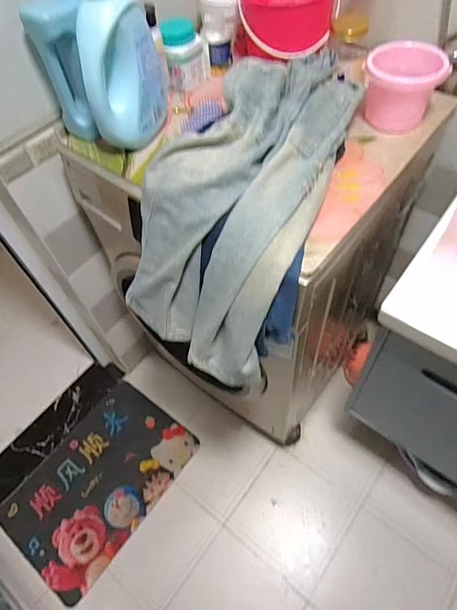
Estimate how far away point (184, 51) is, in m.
0.817
